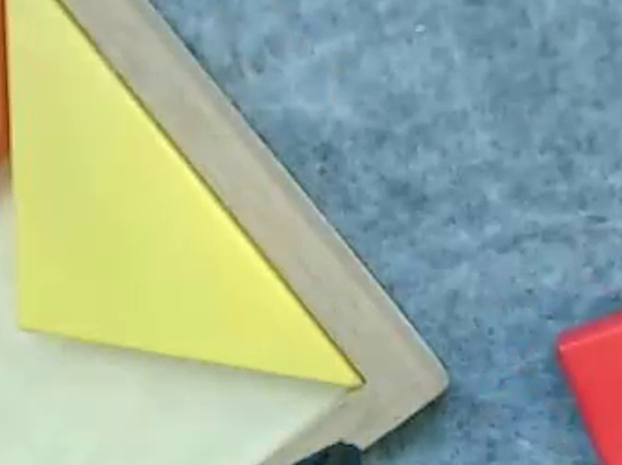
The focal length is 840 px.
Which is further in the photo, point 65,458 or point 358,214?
point 65,458

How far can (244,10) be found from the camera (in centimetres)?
16.9

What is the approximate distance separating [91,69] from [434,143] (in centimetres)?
7.3

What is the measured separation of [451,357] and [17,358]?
0.11 meters

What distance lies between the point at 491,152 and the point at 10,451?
0.482 feet

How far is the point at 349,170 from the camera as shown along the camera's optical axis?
166 millimetres

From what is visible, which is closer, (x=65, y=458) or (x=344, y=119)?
(x=344, y=119)

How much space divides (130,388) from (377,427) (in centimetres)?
6.4

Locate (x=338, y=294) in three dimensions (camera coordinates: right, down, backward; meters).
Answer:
(0.005, 0.012, -0.166)

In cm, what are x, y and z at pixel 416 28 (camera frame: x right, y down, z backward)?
(1.9, -3.7, -15.6)

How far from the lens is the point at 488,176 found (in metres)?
0.15

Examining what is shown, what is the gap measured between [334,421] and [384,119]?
6.3cm

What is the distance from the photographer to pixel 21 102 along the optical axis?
7.43 inches

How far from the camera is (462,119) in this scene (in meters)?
0.15

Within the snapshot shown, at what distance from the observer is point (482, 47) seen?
0.15m

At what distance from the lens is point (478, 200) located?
0.16 m

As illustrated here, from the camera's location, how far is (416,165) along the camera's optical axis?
6.29 inches

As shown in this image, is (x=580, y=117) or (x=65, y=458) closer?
(x=580, y=117)

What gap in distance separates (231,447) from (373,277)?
54mm

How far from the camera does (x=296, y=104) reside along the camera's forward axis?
16.8 cm

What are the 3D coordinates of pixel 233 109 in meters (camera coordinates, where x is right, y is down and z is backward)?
(-0.015, -0.024, -0.173)
